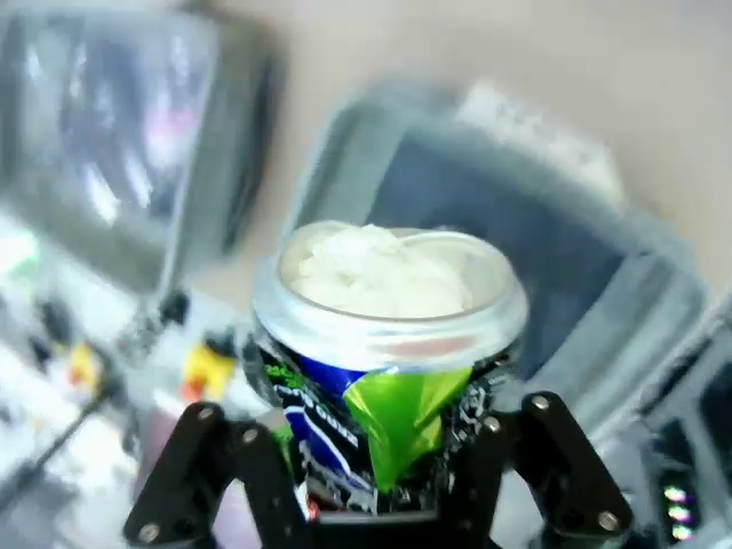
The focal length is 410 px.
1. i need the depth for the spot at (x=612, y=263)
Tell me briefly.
30.2 cm.
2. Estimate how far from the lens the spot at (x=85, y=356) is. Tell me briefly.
77.7 cm.
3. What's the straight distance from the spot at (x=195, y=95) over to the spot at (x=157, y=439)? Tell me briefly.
Approximately 67.0 cm.
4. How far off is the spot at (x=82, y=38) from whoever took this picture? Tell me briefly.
The camera is 29.8 cm from the spot at (x=82, y=38).
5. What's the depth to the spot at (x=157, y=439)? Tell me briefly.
Its depth is about 71.1 cm.
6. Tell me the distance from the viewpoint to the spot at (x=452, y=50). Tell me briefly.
26.4 cm, roughly.
